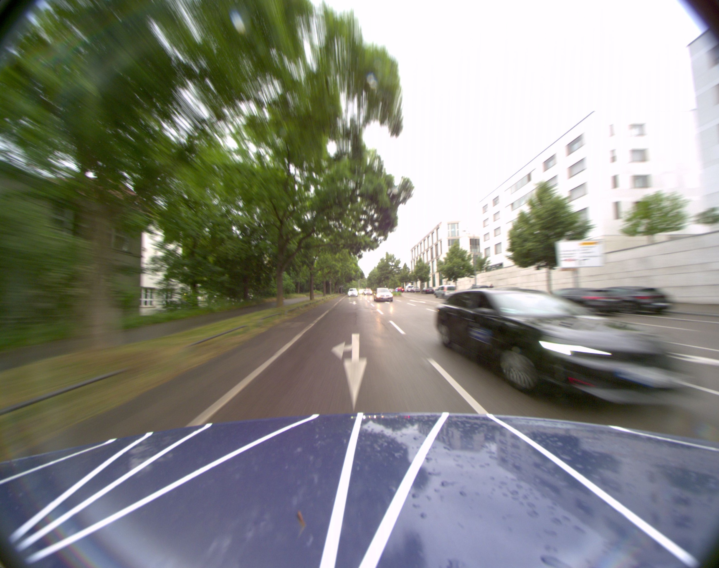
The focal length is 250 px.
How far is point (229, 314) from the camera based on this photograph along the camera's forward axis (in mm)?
15722

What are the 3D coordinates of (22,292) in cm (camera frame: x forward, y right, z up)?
(715, -959, -17)

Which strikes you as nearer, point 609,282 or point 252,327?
point 252,327

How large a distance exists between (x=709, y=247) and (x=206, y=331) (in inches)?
1101

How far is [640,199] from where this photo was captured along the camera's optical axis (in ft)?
89.8

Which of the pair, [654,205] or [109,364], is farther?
[654,205]

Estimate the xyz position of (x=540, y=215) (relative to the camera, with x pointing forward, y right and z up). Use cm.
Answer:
(1934, 1374, 544)

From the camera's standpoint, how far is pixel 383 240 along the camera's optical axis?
706 inches

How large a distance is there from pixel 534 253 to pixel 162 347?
912 inches

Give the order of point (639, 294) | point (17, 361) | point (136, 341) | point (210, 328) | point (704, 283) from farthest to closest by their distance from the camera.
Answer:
point (704, 283) > point (639, 294) > point (210, 328) > point (136, 341) > point (17, 361)

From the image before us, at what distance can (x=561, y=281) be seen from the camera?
26654 mm

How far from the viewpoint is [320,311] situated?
56.6ft

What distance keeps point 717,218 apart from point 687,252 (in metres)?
2.35

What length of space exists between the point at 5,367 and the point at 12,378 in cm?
213

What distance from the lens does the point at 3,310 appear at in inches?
264

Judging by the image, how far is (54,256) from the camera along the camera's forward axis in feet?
25.7

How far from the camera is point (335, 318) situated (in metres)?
13.5

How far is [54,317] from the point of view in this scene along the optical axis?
8.04m

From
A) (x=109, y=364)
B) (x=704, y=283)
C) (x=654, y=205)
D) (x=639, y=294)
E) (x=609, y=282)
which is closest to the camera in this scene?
(x=109, y=364)

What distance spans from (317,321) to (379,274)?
36673 mm

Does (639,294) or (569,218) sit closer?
(639,294)

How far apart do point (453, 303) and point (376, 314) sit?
892 cm

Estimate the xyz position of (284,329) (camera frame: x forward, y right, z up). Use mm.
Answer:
(10024, -3020, -1674)
